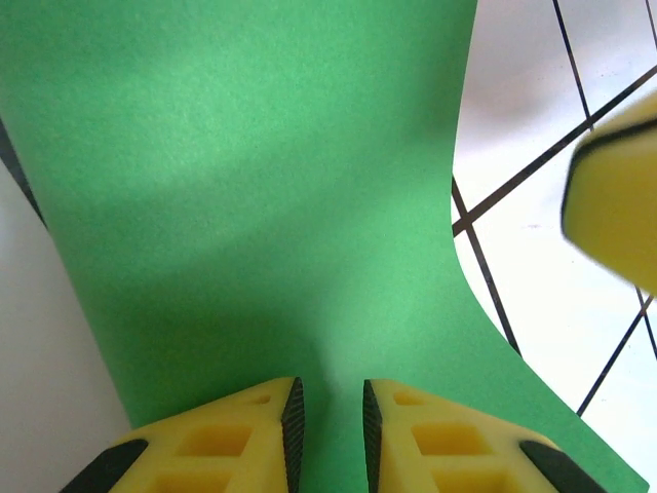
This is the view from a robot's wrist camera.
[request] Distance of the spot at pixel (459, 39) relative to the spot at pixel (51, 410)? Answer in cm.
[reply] About 14.5 centimetres apart.
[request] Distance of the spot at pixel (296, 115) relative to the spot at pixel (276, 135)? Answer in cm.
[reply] About 0.7 centimetres apart.
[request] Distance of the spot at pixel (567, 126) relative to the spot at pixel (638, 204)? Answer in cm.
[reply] About 13.7 centimetres apart.
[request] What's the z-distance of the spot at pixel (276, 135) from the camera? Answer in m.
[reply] It's roughly 0.094 metres from the lens.
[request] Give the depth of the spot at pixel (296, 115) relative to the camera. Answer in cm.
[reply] Looks like 9.7 centimetres.
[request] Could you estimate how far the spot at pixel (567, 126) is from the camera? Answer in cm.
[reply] The spot at pixel (567, 126) sits about 16.9 centimetres away.
